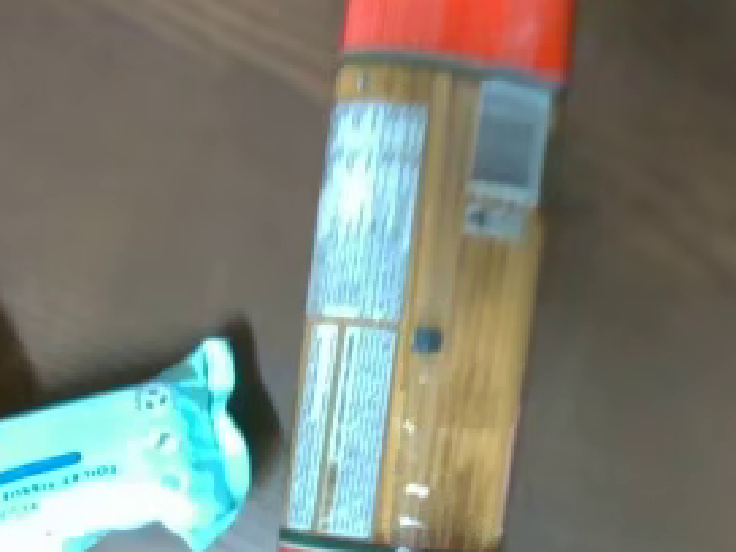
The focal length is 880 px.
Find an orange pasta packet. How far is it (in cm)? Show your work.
Position in the image: (461, 4)
Opposite edges: (306, 325), (527, 348)
Span in pixels = √((527 − 306)² + (348 − 325)²) = 222 px
Physical span ≈ 8.2 cm
Depth = focal length × physical span / span in pixels = 880 × 8.2 / 222 = 32.5 cm
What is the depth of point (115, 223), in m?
0.35
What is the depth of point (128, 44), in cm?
35.2
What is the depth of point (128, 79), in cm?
35.2
